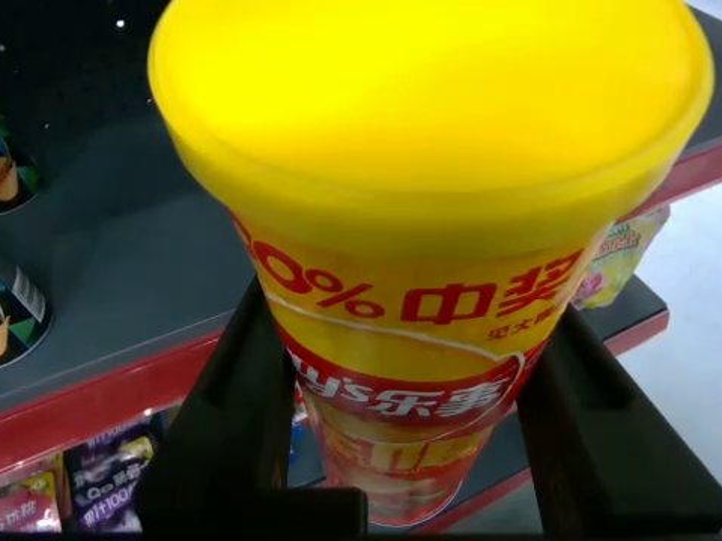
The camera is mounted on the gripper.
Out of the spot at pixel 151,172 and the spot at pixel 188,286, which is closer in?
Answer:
The spot at pixel 188,286 is closest.
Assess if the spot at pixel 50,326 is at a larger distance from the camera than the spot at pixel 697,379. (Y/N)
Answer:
N
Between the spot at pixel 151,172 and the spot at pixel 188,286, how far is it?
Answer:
Estimated: 15.1 cm.
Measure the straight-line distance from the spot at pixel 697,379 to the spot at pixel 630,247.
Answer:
Approximately 77.1 cm.
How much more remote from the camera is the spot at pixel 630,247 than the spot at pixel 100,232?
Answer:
By about 37.7 cm.
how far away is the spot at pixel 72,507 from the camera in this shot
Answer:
The spot at pixel 72,507 sits about 63.3 cm away.
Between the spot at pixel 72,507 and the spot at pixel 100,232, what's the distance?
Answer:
Somewhere around 44.9 cm.
